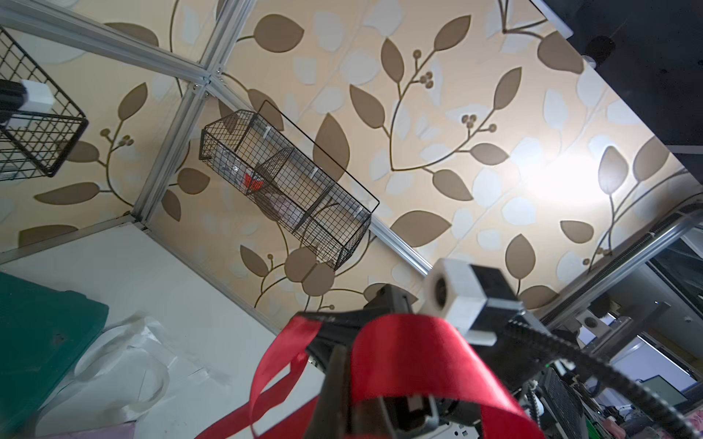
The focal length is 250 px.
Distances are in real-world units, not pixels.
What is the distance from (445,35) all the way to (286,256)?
63.6 centimetres

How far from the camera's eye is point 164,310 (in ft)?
1.798

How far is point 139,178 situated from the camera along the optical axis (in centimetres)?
63.2

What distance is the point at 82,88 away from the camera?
1.314 feet

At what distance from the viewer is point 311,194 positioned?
0.614 metres

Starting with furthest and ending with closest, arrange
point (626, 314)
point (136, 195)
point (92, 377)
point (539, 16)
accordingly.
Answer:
point (136, 195)
point (626, 314)
point (539, 16)
point (92, 377)

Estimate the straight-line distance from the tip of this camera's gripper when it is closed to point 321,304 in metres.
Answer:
0.683

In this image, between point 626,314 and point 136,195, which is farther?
point 136,195

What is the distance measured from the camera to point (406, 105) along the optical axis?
563mm

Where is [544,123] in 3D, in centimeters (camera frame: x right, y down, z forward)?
(42.5, -19.8, 53.7)

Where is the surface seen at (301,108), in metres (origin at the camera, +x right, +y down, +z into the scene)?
(-0.118, -0.250, 0.592)

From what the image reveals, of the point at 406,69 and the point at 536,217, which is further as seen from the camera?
the point at 536,217

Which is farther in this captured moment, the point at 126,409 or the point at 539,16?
the point at 539,16

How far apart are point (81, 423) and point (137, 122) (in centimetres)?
50.7

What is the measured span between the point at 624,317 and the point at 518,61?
1.927 feet

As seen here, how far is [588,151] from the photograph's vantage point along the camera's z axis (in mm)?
540

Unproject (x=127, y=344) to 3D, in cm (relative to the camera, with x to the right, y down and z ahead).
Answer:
(-40.7, 21.4, 44.7)

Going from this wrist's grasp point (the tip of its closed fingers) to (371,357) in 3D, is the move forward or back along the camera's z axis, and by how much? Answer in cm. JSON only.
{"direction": "back", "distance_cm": 2.0}

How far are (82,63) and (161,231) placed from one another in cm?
47.2

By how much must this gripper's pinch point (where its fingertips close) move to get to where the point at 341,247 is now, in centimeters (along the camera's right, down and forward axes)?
(-2.5, 1.9, 54.2)

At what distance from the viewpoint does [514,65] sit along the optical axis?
51.6 cm

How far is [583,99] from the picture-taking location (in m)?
0.516

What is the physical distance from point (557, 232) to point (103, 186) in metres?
1.068

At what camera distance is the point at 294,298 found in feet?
2.458

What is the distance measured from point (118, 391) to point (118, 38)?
53.4 cm

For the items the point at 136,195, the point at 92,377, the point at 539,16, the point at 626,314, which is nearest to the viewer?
the point at 92,377

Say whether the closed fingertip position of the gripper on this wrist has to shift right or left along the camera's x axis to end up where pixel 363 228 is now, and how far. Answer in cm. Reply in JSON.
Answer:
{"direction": "right", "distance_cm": 3.1}
